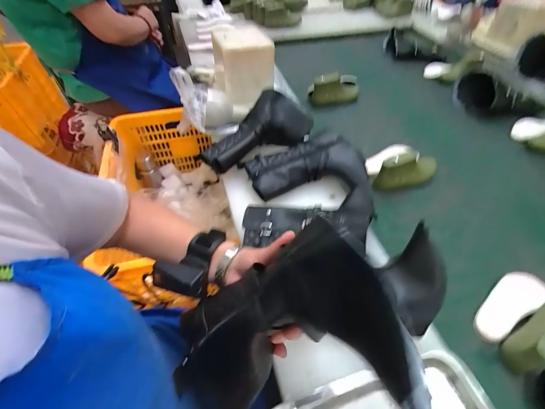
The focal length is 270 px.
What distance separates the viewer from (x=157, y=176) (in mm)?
1048

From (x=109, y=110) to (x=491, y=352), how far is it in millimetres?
1259

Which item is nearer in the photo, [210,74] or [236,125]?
[236,125]

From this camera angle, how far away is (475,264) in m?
0.525

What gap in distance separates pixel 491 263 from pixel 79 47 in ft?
4.012

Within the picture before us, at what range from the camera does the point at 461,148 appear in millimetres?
756

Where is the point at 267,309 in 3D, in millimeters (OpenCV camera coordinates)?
(-4, 83, 214)

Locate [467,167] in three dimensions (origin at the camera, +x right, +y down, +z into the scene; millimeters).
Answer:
(509, -96, 703)

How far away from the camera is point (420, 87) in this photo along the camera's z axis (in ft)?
3.437

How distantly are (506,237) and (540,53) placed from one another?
80.5 cm

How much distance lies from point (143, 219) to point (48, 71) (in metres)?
1.271

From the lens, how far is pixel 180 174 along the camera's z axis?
1.112 m

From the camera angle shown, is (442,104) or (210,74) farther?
(442,104)

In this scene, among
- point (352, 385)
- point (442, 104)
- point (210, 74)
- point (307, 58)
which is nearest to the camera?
point (352, 385)

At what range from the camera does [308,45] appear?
118.9cm

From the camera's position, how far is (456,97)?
0.950 metres

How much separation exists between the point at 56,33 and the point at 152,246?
0.840 metres

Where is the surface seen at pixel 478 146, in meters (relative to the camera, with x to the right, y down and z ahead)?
(0.586, -0.164, 0.766)

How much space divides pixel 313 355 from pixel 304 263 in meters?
0.257

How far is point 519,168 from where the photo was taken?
717 millimetres

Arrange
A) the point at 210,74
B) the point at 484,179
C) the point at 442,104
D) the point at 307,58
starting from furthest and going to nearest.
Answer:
the point at 307,58
the point at 442,104
the point at 210,74
the point at 484,179

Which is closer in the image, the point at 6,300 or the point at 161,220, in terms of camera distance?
the point at 6,300

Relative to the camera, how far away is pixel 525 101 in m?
0.889
